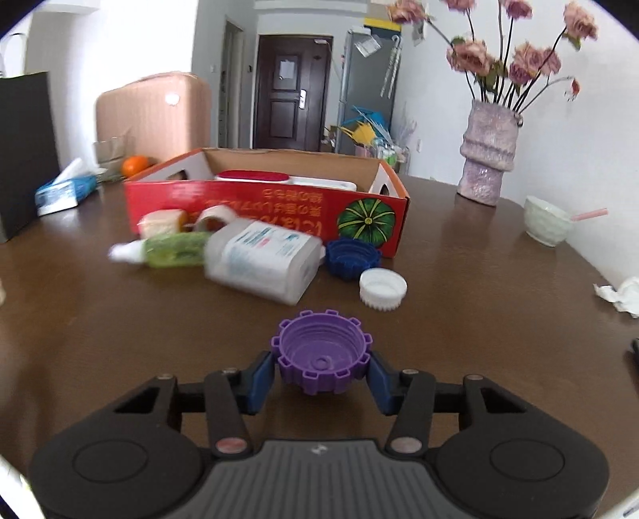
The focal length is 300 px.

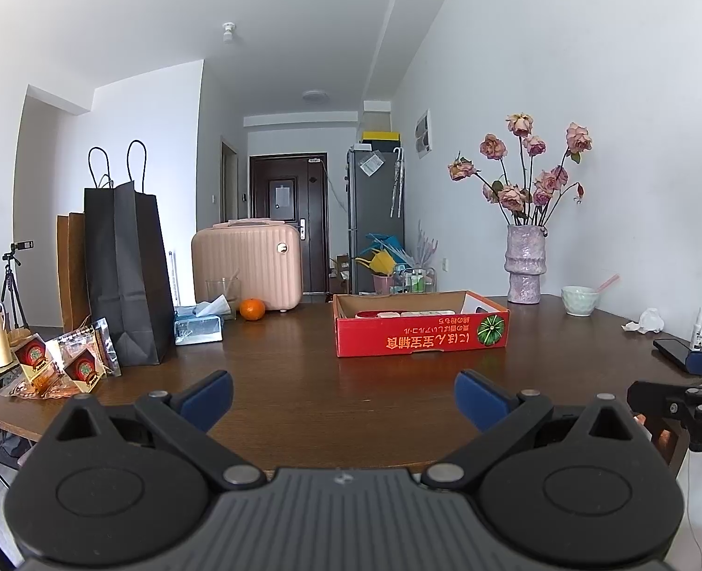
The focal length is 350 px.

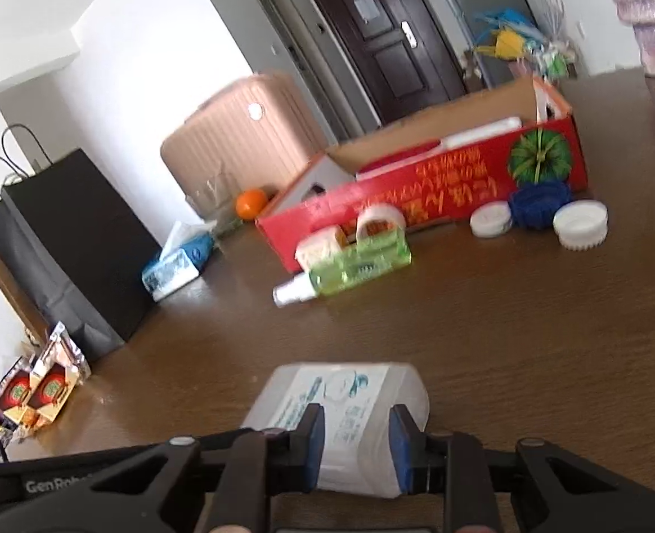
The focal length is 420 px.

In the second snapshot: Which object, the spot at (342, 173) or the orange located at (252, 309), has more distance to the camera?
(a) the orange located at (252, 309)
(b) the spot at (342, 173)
b
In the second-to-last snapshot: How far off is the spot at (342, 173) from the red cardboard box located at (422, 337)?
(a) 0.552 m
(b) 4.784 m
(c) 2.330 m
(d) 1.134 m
b
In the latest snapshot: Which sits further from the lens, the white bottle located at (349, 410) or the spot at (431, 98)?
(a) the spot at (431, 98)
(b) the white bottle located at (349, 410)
a
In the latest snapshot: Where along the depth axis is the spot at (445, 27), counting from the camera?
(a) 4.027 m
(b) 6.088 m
a
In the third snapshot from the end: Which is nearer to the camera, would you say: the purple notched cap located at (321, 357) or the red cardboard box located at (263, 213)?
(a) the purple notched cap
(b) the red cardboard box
a
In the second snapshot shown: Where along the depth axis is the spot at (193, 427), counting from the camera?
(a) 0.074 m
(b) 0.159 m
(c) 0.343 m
a
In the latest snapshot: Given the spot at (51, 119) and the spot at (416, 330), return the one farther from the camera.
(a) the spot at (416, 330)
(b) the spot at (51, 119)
b
